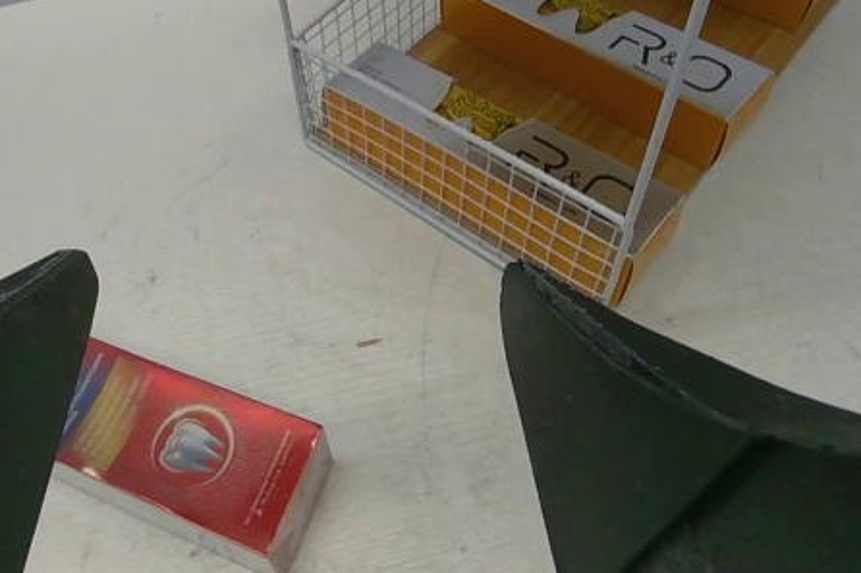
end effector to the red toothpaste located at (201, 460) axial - 3 cm.
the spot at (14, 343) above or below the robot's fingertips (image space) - Below.
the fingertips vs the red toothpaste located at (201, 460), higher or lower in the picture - Higher.
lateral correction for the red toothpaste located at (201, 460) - Left: 4 cm.
